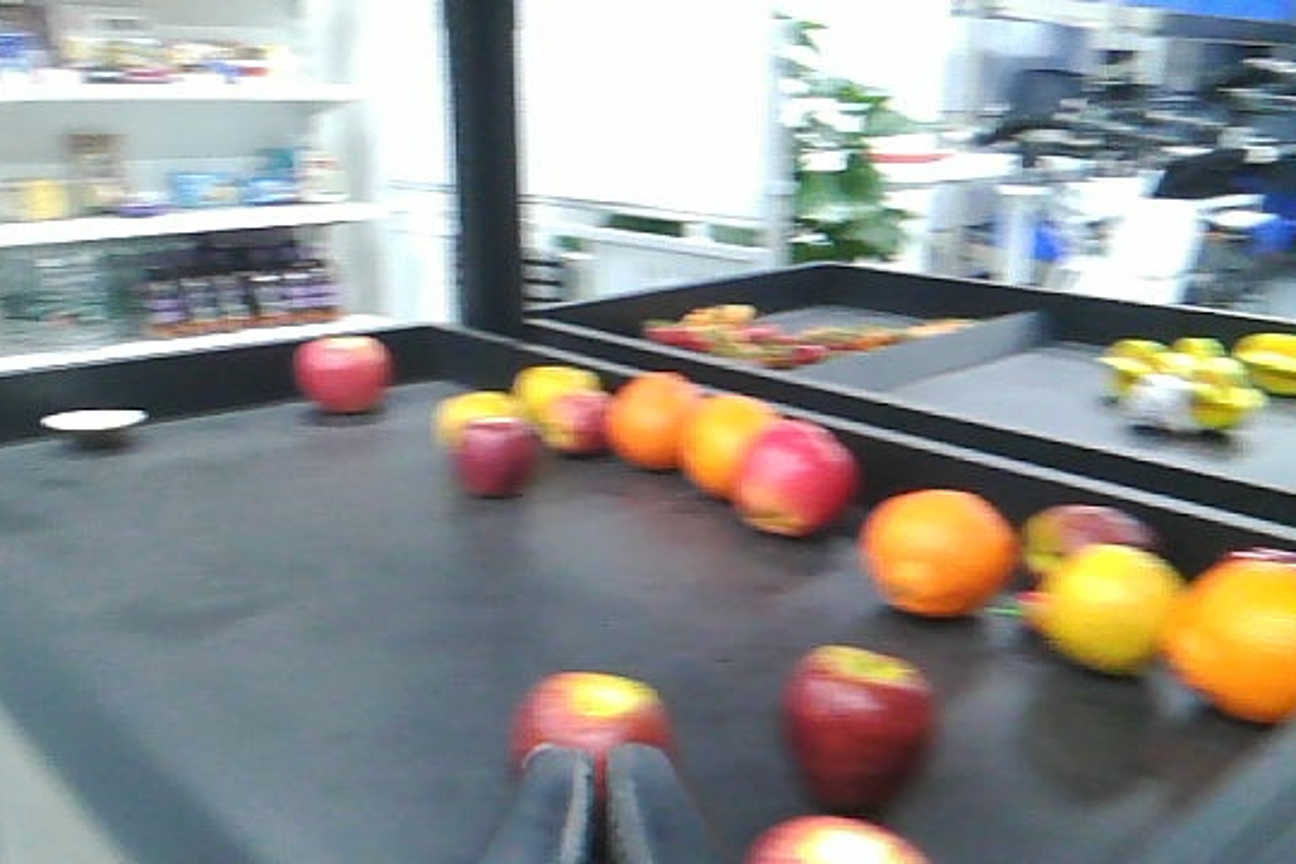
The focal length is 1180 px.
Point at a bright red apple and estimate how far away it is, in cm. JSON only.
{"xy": [795, 486], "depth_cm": 96.0}
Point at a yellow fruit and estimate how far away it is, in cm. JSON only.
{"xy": [1105, 606], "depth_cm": 73.3}
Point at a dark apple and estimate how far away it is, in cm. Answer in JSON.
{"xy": [495, 454], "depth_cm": 106.2}
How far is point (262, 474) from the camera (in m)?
1.142
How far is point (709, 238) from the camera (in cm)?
210.9
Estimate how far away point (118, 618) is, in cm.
82.9
